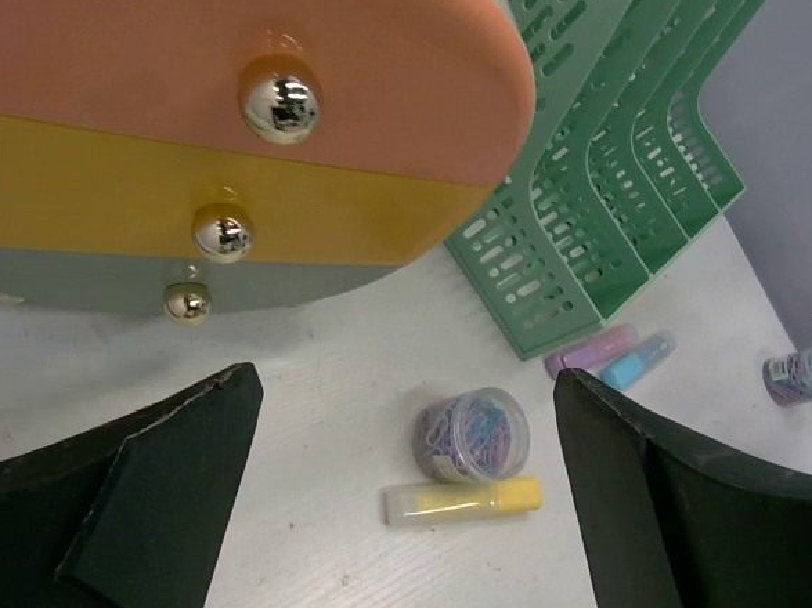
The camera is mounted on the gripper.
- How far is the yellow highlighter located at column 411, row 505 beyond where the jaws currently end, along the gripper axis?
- Around 1.8 inches.
